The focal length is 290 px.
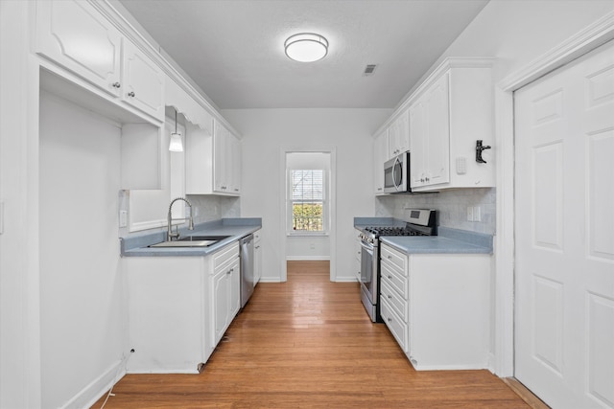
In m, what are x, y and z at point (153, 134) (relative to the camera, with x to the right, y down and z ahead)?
(-1.06, -0.48, 2.02)

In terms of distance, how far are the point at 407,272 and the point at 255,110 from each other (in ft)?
11.4

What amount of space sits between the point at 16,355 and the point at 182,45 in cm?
262

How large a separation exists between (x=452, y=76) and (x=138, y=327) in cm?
293

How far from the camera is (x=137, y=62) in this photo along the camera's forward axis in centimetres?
177

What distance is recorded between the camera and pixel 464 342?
2156mm

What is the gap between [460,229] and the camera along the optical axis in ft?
8.55

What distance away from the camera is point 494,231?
6.93ft

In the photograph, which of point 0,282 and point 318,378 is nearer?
point 0,282

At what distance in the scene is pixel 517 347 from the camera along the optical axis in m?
2.00

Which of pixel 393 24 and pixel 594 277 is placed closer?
pixel 594 277

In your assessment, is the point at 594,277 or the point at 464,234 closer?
the point at 594,277

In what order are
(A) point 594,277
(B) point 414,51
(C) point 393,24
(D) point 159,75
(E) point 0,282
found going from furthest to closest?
(B) point 414,51
(C) point 393,24
(D) point 159,75
(A) point 594,277
(E) point 0,282

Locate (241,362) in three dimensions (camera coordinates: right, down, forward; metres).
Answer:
(-0.51, 1.23, 2.26)

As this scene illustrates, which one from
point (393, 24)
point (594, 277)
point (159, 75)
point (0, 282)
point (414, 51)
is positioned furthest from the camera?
point (414, 51)

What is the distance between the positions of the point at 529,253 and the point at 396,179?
154 cm

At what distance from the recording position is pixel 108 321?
1960 millimetres

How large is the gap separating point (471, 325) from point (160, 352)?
229 cm

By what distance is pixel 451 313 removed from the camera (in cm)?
217

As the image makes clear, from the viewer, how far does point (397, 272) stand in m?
2.46

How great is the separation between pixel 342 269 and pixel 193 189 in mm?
2579

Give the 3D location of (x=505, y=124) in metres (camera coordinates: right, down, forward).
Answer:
(1.37, -0.55, 2.02)

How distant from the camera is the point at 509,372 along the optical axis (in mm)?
2025
